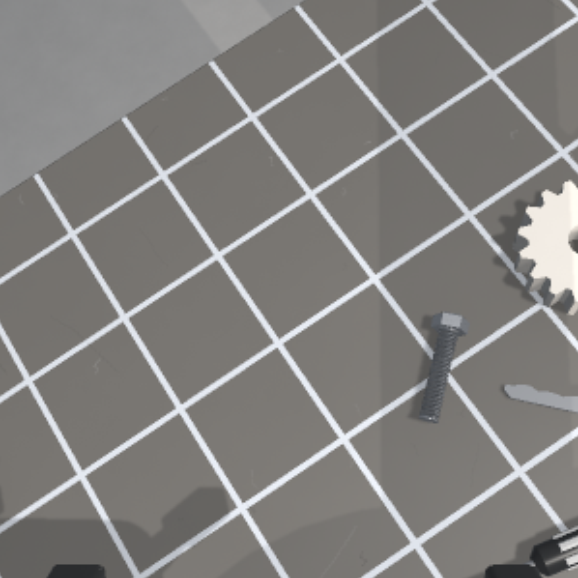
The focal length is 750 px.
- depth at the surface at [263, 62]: 353 mm
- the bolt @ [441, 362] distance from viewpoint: 283 mm
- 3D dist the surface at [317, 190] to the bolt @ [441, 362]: 95 mm
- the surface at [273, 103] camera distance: 345 mm
